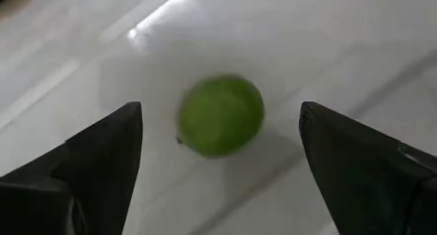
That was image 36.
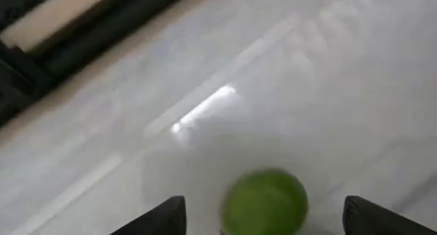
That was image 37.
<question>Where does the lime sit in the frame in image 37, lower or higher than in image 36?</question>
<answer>lower</answer>
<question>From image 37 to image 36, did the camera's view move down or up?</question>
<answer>down</answer>
